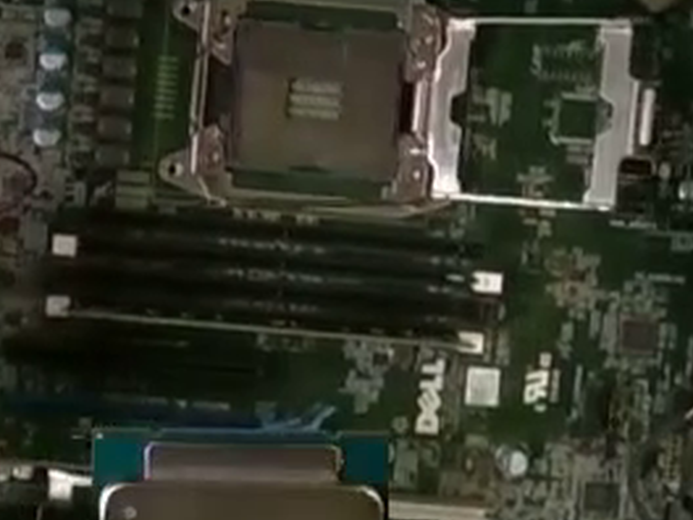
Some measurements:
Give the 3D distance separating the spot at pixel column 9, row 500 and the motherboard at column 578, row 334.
~21.0 centimetres
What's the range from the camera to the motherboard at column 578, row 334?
~38.8 centimetres
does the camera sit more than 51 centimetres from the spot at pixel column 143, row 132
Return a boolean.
False
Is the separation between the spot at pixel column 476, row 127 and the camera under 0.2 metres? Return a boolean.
False
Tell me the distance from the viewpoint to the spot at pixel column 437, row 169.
~36.4 centimetres
